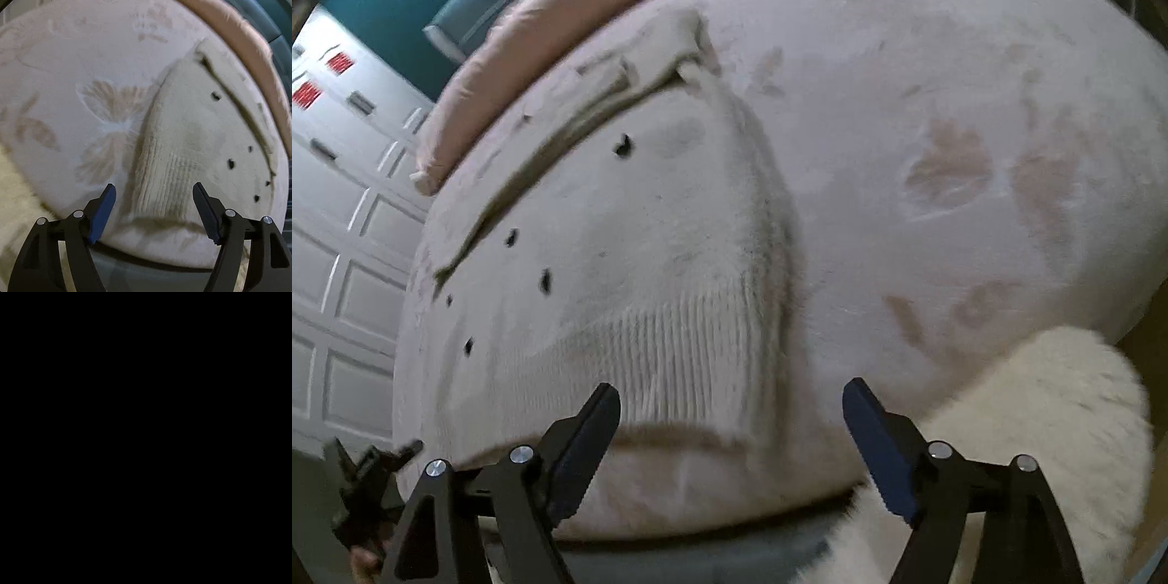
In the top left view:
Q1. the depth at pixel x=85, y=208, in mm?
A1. 75 millimetres

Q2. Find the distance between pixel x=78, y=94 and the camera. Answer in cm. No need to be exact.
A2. 11 centimetres

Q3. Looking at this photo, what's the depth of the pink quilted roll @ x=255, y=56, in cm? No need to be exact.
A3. 48 centimetres

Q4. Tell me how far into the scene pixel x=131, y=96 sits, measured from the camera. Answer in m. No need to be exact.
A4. 0.14 metres

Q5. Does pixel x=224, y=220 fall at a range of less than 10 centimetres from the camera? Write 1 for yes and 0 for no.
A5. 1

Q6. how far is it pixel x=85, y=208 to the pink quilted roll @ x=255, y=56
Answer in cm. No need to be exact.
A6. 97 centimetres

